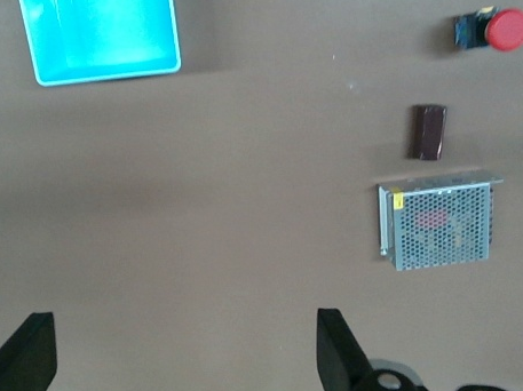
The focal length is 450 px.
The red button: still ahead of the fingertips after they advance 50 cm in the direction they face? (yes/no)
=> No
Tell me if the red button is further right than the fingers. (yes/no)
=> Yes
In the image, to point at the red button, up or down for the end effector?
=> Up, in its own frame.
